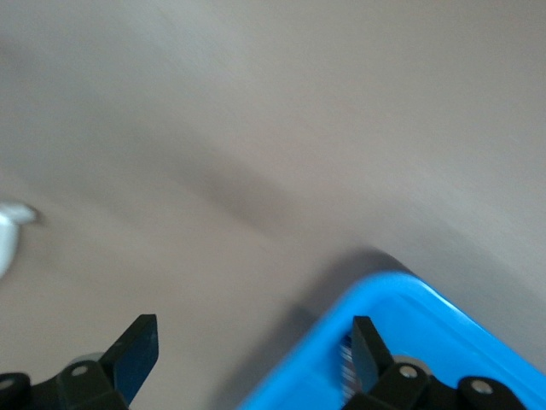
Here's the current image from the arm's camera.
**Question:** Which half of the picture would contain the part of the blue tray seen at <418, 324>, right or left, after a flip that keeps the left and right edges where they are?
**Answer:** Right

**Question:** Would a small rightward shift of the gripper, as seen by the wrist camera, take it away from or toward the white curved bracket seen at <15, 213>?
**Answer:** Away from

